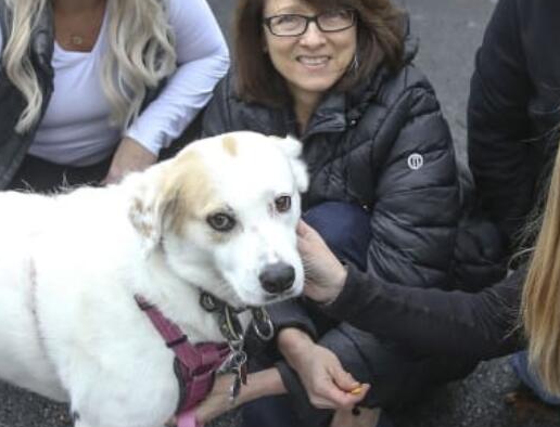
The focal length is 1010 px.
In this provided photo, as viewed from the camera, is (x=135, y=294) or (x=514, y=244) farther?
(x=514, y=244)

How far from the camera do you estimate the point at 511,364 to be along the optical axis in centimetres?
371

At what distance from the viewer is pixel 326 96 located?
3.03 m

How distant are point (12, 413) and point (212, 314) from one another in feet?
3.96

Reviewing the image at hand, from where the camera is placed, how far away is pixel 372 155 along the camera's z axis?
3.02 meters

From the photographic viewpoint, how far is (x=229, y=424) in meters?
3.51

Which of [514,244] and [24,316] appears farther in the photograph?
[514,244]

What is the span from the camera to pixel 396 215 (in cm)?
299

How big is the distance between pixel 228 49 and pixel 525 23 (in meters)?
1.26

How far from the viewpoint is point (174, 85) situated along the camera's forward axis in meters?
3.62

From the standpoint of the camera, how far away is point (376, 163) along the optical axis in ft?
9.99

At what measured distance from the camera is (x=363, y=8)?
117 inches

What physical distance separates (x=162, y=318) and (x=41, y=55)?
1092 millimetres

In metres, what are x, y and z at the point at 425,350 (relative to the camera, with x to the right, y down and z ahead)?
(0.41, 0.38, 2.79)

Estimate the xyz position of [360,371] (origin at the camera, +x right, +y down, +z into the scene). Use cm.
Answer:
(24, 46, 292)

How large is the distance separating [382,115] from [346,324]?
2.07ft

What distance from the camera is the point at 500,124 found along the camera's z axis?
3285 mm

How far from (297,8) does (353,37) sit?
19cm

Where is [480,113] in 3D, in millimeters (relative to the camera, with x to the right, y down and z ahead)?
(664, -333, 3310)

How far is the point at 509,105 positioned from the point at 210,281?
1.26 metres

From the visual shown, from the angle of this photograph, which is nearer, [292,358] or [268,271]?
[268,271]
